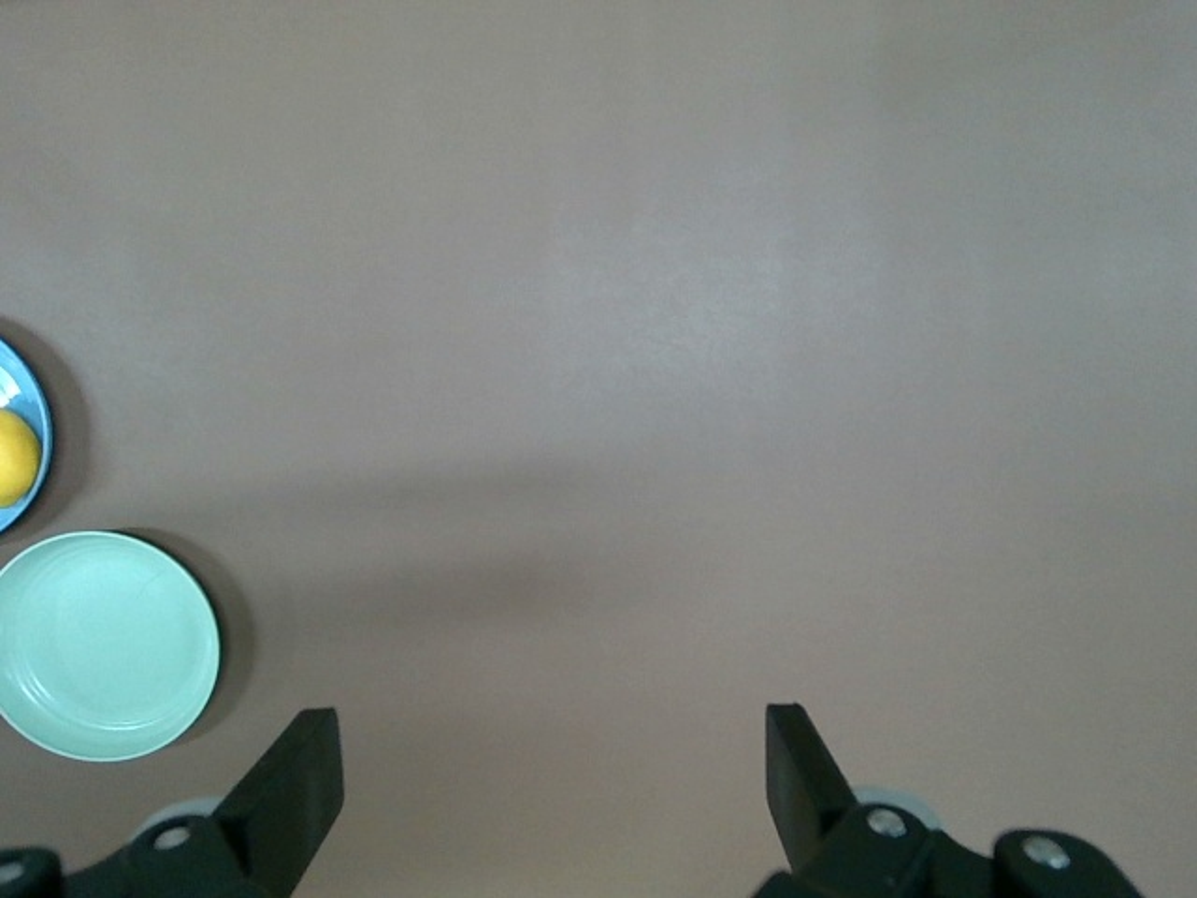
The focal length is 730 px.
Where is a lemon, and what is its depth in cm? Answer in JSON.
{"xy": [17, 455], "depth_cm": 56.6}
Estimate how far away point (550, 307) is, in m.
0.600
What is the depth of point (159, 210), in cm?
58.6
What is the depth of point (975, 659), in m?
0.642
